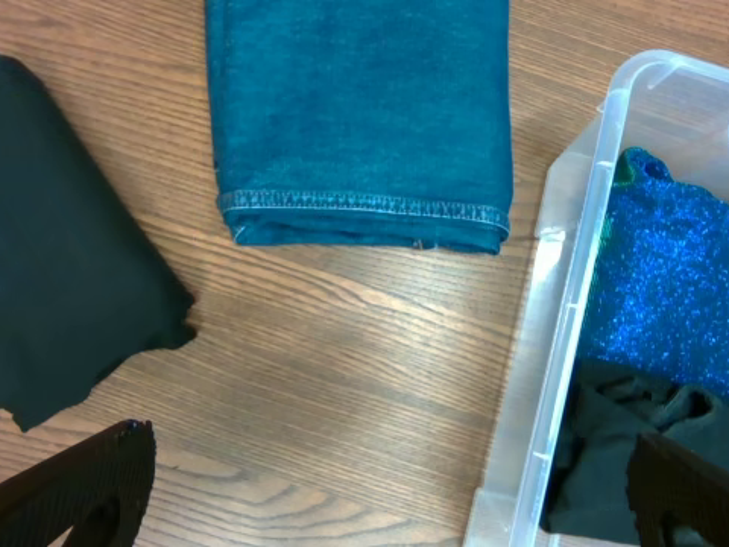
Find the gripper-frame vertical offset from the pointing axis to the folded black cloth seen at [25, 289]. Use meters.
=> You'd move 0.081 meters down.
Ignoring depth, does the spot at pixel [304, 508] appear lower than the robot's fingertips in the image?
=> Yes.
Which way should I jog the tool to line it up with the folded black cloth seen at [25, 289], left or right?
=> I'd say left.
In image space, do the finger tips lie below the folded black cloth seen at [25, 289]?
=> Yes.
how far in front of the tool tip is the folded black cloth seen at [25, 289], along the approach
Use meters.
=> Estimated 0.219 meters.
